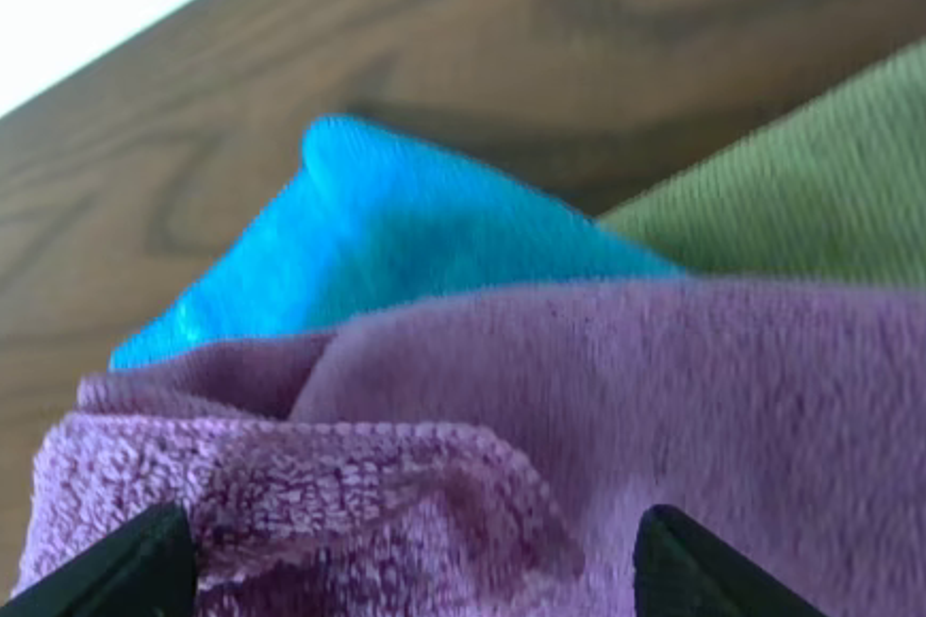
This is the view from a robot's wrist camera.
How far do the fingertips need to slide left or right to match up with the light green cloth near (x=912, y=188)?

91 millimeters right.

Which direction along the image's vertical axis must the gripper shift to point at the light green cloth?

Up.

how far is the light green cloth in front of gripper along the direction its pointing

Approximately 50 millimeters.

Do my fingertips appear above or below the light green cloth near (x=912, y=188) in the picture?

Below.

